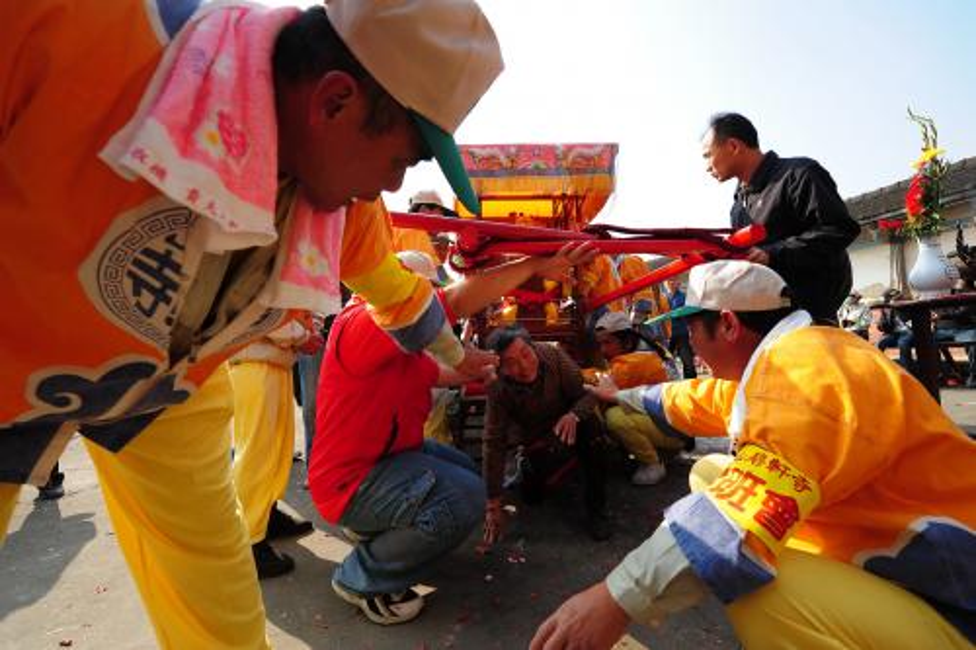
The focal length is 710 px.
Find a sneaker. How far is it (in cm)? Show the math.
Position in the image: (383, 604)
Edges: (332, 590), (422, 609)
Apparent size = √((422 - 332)² + (609 - 590)²) = 92 px
Actual size ≈ 27.2 cm
Depth = focal length × actual size / apparent size = 710 × 27.2 / 92 = 209.9 cm
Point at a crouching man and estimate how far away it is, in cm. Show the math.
Position in the image: (395, 451)
Edges: (360, 608), (434, 264)
Apparent size = √((434 - 360)² + (608 - 264)²) = 352 px
Actual size ≈ 108.2 cm
Depth = focal length × actual size / apparent size = 710 × 108.2 / 352 = 218.2 cm
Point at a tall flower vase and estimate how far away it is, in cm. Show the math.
Position in the image: (932, 270)
Edges: (932, 235), (934, 297)
Apparent size = √((934 - 932)² + (297 - 235)²) = 62 px
Actual size ≈ 28.1 cm
Depth = focal length × actual size / apparent size = 710 × 28.1 / 62 = 321.8 cm
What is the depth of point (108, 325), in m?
1.15
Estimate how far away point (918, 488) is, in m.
1.40
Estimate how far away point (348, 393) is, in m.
2.23
